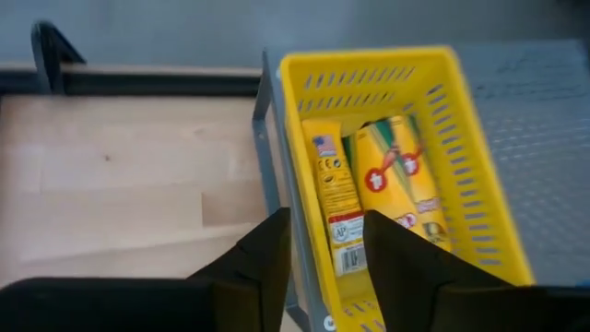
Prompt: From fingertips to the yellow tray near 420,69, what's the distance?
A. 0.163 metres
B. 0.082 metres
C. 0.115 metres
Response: A. 0.163 metres

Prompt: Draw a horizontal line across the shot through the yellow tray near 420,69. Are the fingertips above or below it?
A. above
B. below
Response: B. below

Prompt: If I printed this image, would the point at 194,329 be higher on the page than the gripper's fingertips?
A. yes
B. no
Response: B. no

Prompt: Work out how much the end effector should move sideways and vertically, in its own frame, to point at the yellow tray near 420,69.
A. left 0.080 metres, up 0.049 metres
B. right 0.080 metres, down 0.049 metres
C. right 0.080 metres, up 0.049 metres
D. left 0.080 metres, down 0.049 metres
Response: C. right 0.080 metres, up 0.049 metres

